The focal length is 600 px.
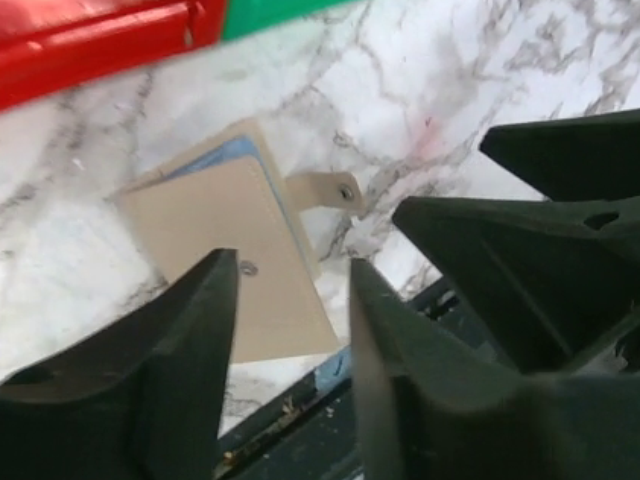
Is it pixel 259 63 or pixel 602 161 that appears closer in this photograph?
pixel 602 161

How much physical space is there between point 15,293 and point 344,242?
0.18m

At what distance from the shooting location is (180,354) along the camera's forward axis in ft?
0.30

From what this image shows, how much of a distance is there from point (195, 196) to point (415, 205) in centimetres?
10.0

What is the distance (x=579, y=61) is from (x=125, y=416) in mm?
478

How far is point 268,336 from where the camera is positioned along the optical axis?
292 millimetres

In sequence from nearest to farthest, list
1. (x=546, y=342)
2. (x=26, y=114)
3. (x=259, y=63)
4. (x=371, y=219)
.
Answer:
1. (x=546, y=342)
2. (x=26, y=114)
3. (x=259, y=63)
4. (x=371, y=219)

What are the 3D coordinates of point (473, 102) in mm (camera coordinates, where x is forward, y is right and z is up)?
(402, 105, 94)

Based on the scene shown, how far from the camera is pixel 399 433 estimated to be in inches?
2.50

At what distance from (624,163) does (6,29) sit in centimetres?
25.8

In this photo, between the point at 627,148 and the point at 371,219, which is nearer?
the point at 627,148

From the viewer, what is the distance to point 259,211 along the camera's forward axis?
260mm

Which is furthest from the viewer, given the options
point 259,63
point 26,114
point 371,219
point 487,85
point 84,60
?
point 487,85

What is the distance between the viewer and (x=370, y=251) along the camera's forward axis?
379 mm

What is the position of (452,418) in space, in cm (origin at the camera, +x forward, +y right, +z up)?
(4.4, 0.9, -1.3)

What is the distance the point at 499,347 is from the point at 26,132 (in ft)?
0.70

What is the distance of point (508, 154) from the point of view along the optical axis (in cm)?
26.6

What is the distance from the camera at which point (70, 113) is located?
10.33 inches

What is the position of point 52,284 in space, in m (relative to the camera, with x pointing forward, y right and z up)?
(0.275, -0.124, -0.021)

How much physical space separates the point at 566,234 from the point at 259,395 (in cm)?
22.9

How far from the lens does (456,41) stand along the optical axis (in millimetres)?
382

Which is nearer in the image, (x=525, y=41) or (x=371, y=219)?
(x=371, y=219)

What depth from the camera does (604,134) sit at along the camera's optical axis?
0.24 m
